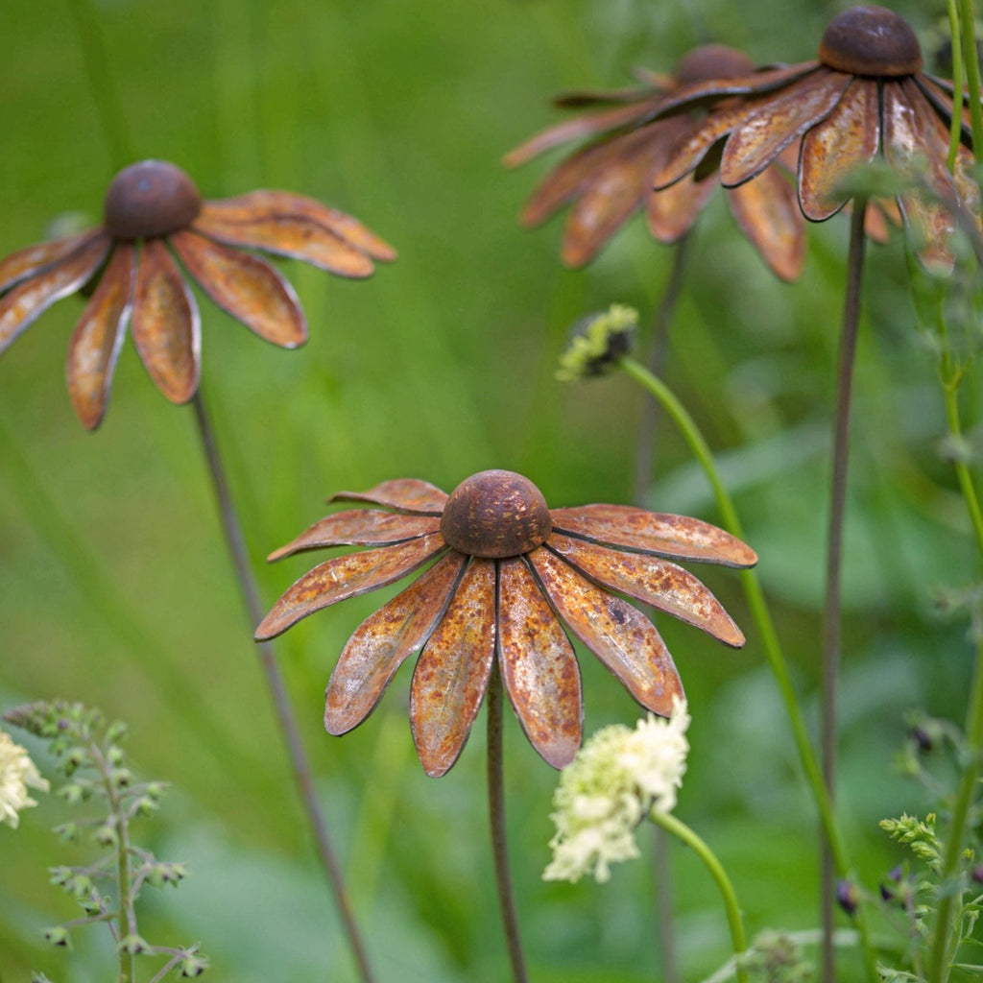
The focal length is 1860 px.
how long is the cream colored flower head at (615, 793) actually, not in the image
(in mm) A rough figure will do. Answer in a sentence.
My estimate is 57 mm.
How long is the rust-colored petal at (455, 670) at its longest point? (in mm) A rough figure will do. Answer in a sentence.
My estimate is 59 mm.
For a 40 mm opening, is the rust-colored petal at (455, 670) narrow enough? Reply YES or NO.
YES
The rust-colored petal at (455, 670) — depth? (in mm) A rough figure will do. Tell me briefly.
Close to 505 mm.
